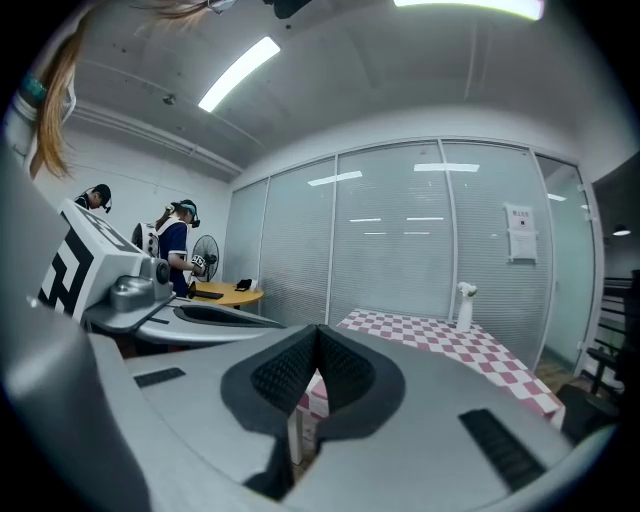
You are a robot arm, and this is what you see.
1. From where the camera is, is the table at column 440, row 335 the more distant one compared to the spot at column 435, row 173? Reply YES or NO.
NO.
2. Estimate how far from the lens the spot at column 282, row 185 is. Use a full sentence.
The spot at column 282, row 185 is at a depth of 1.94 metres.
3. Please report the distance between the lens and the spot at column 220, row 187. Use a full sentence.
The depth of the spot at column 220, row 187 is 2.59 metres.
